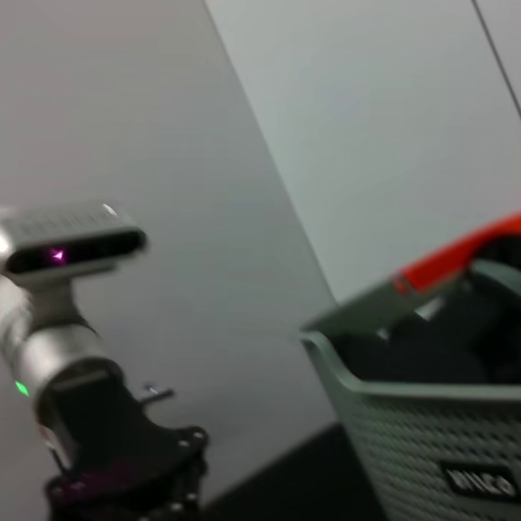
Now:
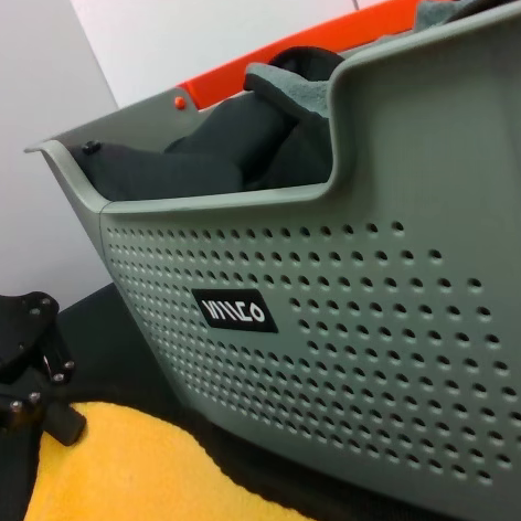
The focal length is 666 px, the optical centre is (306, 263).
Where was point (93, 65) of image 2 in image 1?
[303, 246]
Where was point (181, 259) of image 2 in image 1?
[429, 434]
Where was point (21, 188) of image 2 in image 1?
[244, 352]
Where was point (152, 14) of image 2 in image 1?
[359, 206]
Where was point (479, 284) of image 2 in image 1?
out of view
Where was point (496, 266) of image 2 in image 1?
out of view
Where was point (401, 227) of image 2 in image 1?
out of view
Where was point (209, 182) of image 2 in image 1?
[454, 369]
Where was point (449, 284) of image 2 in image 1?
out of view
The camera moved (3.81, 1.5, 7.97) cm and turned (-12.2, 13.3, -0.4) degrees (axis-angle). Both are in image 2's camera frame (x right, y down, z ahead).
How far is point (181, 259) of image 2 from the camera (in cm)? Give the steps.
Same point in image 1: (429, 434)
Lens distortion: small
Without the rotation = (429, 434) rotated by (12.2, -13.3, 0.4) degrees = (270, 287)
Parallax in x = 270 - 181 = 89 px
Pixels from centre = 270 - 306 = -36 px
Depth = (focal length * move right - pixels from centre * move ahead) / parallax = (666 * 3.81 - (-36) * 7.97) / 89 = (2537.46 - (-286.92)) / 89 = 2824.38 / 89 = 31.7 cm
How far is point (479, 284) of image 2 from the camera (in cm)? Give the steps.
Same point in image 1: out of view, so can't triangulate
Depth ~ 20.3 cm
